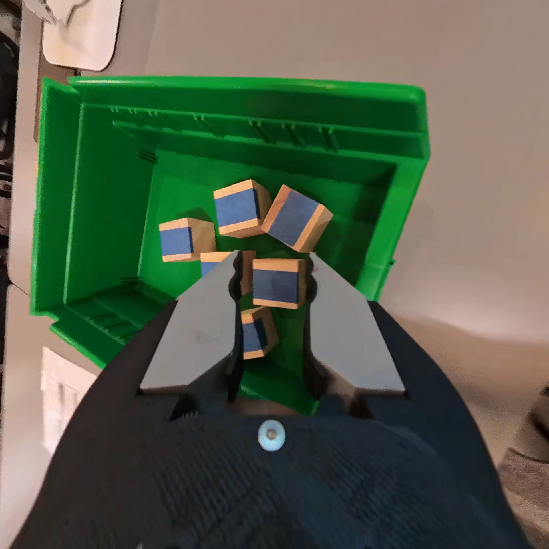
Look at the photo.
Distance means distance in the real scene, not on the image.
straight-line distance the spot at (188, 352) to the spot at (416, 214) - 19 cm.
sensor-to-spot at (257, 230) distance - 21 cm.
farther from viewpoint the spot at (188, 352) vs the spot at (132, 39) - The spot at (132, 39).
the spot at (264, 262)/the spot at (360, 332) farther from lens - The spot at (264, 262).
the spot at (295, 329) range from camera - 23 cm.
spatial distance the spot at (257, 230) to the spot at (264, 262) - 4 cm.
